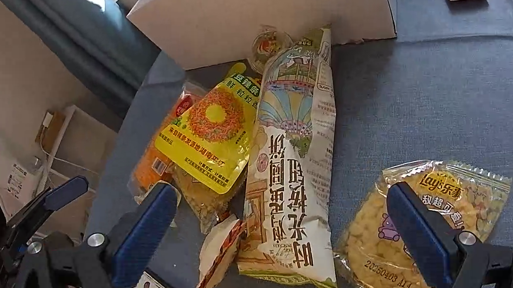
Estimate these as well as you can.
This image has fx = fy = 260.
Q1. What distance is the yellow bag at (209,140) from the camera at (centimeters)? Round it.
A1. 19 cm

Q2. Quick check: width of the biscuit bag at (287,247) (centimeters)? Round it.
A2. 5 cm

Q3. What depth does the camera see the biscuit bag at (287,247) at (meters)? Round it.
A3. 0.12 m

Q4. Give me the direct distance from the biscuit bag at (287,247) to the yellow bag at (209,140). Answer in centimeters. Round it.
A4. 11 cm

